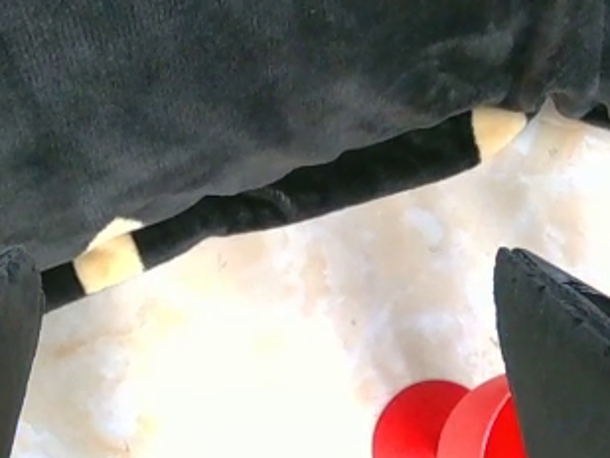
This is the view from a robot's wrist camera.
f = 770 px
hey which is further back, point (579, 97) or point (595, 243)
Point (595, 243)

Can you see whether point (48, 168) or point (381, 208) is farther from the camera?
Point (381, 208)

Checking: how far is point (255, 277) from my camera right now (cm)?
43.2 cm

How far from the camera would you say point (46, 397) is (cm)?
40.1 cm

